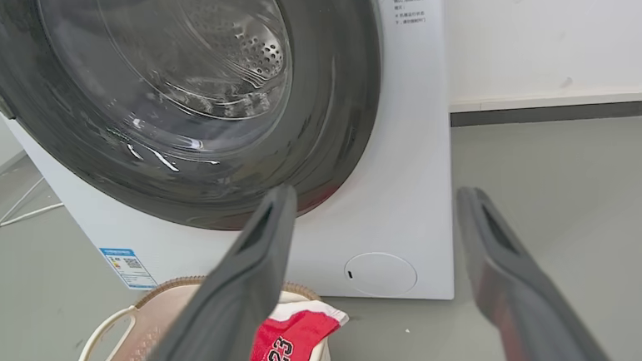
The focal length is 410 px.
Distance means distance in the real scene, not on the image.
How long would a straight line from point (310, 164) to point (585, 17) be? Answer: Looks like 79.5 cm.
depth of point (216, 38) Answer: Point (216, 38) sits about 49.1 cm away.
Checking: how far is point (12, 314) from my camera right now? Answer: Somewhere near 89.8 cm.
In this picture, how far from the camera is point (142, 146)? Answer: Approximately 57.4 cm.
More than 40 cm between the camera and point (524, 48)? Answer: yep
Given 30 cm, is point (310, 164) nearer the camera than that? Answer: nope
